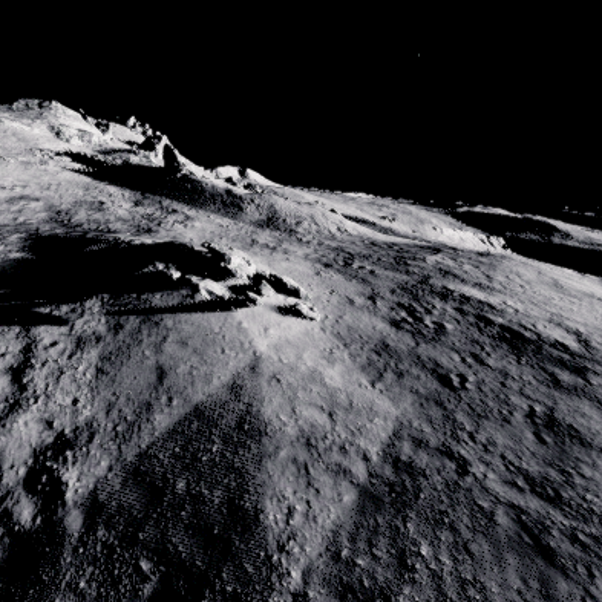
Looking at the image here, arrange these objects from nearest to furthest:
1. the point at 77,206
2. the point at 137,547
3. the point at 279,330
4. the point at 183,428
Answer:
the point at 137,547, the point at 183,428, the point at 279,330, the point at 77,206

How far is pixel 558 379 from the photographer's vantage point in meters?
15.4

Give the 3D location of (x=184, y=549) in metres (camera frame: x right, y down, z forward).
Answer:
(-1.86, 3.79, 8.18)

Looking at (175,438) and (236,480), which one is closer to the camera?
(236,480)

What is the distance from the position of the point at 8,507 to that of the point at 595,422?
42.3ft

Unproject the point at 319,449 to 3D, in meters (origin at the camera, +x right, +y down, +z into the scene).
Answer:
(0.32, 2.95, 10.61)

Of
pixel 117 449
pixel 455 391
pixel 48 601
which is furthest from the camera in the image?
pixel 455 391

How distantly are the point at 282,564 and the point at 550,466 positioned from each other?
20.3 ft

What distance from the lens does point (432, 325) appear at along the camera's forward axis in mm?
18537

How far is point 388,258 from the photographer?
30.8m

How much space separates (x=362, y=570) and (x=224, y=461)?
311 cm

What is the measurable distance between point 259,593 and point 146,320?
27.8 ft

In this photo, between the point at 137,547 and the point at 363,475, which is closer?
the point at 137,547

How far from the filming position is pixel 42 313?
1322cm

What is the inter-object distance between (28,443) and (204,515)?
12.3ft

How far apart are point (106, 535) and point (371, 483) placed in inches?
188

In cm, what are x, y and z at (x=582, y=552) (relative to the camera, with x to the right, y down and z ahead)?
(443, 390, 887)

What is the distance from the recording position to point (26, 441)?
952 centimetres

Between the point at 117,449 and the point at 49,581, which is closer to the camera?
the point at 49,581

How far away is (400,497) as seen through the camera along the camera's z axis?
973 cm

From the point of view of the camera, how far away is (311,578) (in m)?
7.99

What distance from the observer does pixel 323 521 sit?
899cm

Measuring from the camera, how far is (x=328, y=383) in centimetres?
1295
